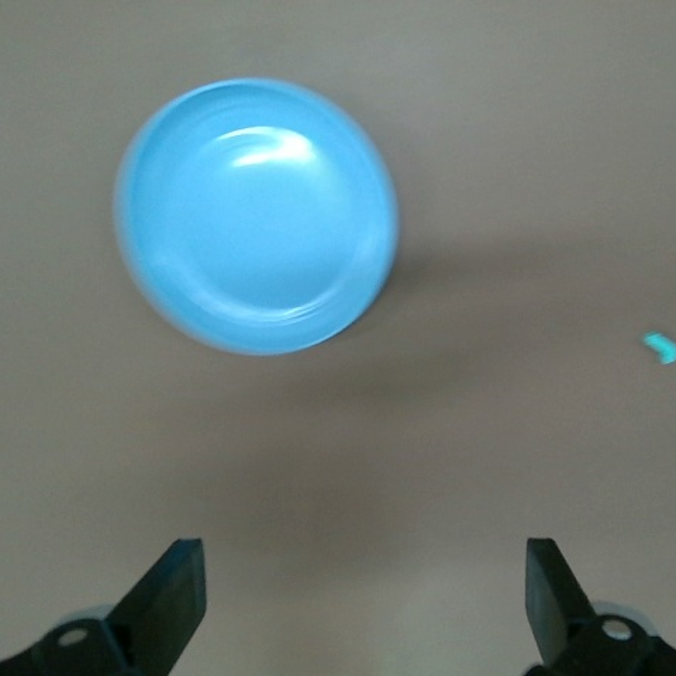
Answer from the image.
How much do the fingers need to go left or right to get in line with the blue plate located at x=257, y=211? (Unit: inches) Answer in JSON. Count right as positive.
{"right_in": -4}
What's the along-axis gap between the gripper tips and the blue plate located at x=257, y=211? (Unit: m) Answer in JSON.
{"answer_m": 0.26}
